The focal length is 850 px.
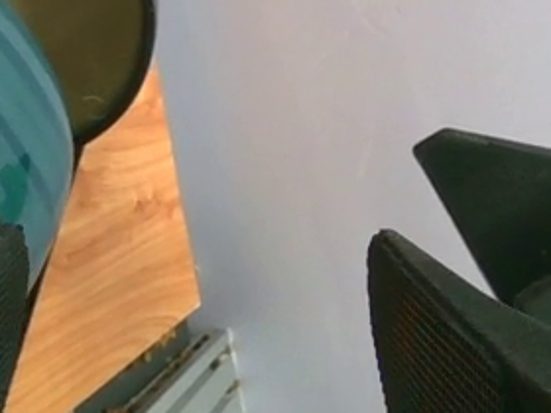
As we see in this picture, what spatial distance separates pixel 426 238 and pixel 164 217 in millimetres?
201

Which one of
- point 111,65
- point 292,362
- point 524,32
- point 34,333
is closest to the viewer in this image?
point 111,65

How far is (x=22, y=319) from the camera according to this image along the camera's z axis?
14.0 centimetres

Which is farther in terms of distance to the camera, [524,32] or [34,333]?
[524,32]

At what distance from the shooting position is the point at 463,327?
10.1cm

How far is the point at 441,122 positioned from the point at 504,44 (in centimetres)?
7.1

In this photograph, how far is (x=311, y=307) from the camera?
2.218 ft

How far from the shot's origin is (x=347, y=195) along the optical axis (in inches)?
25.87

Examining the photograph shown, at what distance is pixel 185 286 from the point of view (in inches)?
23.82

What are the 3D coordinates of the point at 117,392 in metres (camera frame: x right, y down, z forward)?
(-0.094, 0.109, 0.503)

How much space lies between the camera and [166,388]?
21.89 inches

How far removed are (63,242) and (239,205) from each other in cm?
25.1

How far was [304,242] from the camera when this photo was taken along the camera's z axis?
669 mm

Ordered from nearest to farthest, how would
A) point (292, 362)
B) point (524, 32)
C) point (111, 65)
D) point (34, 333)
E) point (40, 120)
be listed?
point (40, 120) < point (111, 65) < point (34, 333) < point (524, 32) < point (292, 362)

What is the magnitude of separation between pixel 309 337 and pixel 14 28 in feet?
1.73

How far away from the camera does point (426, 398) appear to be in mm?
112

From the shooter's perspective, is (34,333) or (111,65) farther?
(34,333)

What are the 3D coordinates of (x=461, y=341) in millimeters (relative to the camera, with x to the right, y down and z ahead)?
(20, 15, 98)

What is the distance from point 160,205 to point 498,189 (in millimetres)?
344

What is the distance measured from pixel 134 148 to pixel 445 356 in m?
0.46

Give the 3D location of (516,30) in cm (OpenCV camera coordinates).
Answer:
(17.0, -12.6, 61.5)

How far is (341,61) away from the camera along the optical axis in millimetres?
642

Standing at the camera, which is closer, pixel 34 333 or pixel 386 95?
pixel 34 333
